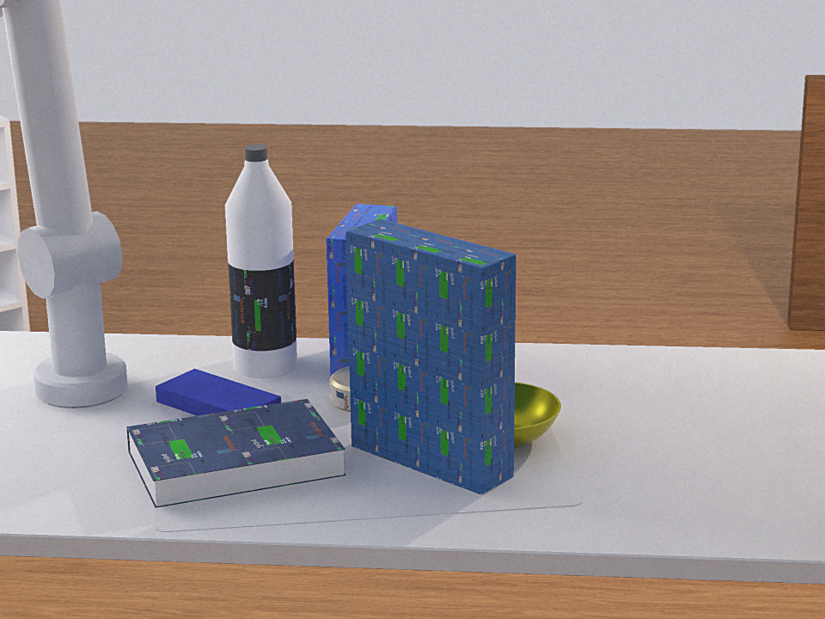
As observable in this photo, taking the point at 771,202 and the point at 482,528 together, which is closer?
the point at 482,528

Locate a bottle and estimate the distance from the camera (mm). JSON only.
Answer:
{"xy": [261, 271], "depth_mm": 2259}

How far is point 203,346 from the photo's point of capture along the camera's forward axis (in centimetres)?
242.6

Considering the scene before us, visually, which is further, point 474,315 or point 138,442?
point 138,442

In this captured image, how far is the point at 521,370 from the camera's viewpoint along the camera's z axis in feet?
7.650

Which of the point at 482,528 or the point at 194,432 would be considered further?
the point at 194,432

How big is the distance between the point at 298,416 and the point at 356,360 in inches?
4.46

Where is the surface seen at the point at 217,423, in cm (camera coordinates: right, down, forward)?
(-23.8, 13.9, 209.5)

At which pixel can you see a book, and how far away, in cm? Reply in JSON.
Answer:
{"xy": [234, 452], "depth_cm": 201.8}

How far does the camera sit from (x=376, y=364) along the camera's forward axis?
6.687ft

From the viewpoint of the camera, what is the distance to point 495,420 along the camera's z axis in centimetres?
197.1

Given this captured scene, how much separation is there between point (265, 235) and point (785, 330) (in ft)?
8.745

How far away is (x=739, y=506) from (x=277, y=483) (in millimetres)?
536

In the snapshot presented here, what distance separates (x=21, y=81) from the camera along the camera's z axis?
212.5 centimetres

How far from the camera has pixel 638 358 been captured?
2.364m

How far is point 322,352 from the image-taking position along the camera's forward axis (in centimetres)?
240.0

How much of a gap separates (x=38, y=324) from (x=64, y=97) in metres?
2.668

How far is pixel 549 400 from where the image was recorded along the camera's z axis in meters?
2.142

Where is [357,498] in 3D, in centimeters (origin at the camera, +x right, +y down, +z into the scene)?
(-6.3, 21.8, 198.1)
